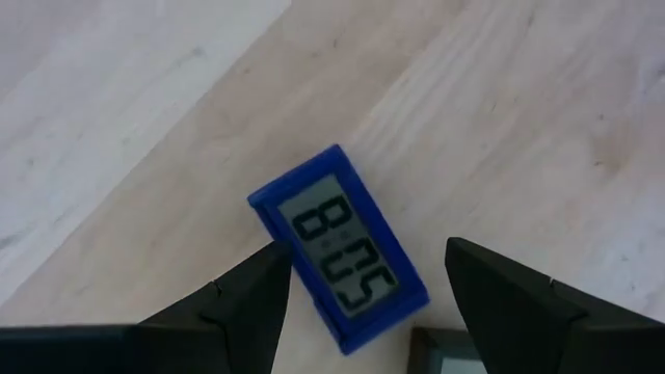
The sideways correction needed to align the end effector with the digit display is 8 millimetres left.
